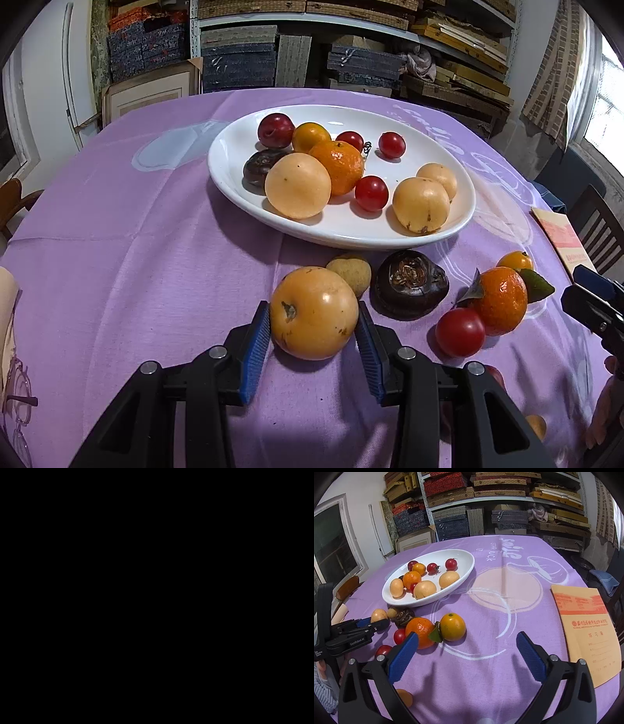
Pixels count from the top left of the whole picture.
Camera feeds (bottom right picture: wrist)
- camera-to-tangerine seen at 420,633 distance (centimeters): 14.0
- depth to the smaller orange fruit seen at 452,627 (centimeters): 14.7
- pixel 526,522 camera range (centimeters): 95.0
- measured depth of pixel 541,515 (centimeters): 87.6
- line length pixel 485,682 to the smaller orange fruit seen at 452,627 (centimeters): 8.1
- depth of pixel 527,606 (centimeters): 18.8
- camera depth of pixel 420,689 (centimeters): 11.4
